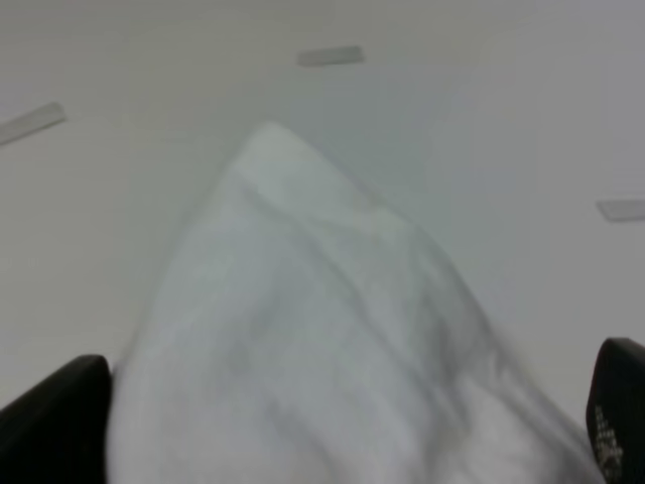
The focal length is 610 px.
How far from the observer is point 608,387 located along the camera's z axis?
0.384ft

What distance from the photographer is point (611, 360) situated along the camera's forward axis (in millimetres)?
116

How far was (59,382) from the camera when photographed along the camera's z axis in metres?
0.108

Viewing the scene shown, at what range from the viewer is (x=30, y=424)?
96 millimetres

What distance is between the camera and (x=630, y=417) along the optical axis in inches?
4.30

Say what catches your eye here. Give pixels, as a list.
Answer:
- peak (272, 146)

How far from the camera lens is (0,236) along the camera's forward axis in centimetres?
18.3

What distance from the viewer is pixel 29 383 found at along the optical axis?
0.154 m
